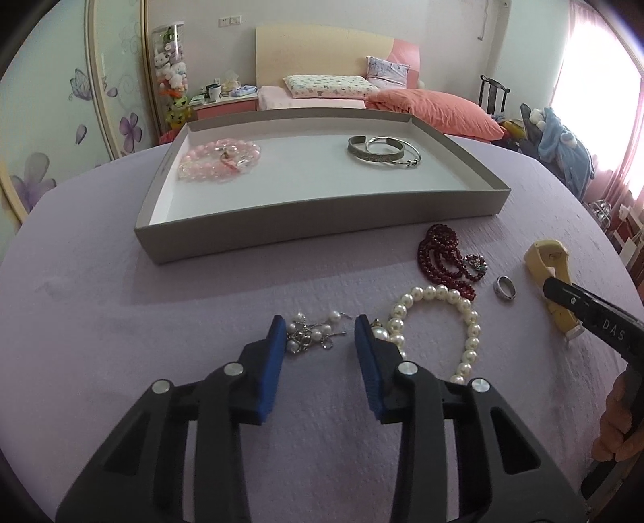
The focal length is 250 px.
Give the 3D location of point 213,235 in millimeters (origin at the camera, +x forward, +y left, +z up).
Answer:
(141, 66, 17)

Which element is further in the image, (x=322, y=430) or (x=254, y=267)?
(x=254, y=267)

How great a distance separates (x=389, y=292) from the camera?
0.146 meters

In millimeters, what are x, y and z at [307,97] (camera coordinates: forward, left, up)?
(1383, 92, 1103)

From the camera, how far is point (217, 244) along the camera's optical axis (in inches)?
5.83

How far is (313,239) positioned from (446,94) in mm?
1501

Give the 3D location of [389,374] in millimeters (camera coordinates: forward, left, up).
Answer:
(71, -22, -36)

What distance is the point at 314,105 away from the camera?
1.278 metres

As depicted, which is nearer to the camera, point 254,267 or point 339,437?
point 339,437

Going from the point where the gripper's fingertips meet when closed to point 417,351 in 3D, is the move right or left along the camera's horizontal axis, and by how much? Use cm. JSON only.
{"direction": "right", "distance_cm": 5.3}

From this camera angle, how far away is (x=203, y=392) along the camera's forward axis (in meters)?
0.057

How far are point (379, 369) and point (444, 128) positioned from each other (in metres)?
1.282

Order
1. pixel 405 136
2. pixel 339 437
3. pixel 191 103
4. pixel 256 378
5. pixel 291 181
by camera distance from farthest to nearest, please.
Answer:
pixel 191 103
pixel 405 136
pixel 291 181
pixel 339 437
pixel 256 378

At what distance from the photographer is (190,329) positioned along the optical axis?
0.120 meters

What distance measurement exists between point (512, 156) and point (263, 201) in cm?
54.8

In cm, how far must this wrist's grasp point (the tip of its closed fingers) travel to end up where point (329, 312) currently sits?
1.0

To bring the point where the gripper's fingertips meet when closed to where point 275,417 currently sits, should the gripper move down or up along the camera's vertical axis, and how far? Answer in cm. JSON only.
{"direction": "down", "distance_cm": 3.7}

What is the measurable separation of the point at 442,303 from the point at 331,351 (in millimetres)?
78

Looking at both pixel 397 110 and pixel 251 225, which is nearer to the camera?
pixel 251 225

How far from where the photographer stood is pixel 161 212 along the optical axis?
16.4 cm

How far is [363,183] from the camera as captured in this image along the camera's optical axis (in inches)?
8.69

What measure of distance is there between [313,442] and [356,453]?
2.1cm

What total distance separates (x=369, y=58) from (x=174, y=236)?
2236mm

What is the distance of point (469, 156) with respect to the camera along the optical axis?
0.778ft

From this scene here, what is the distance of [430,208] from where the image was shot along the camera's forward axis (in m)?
0.176

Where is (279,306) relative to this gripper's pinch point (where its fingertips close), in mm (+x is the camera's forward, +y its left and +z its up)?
(5, 23, 10)

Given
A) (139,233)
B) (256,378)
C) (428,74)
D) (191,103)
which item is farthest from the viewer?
(428,74)
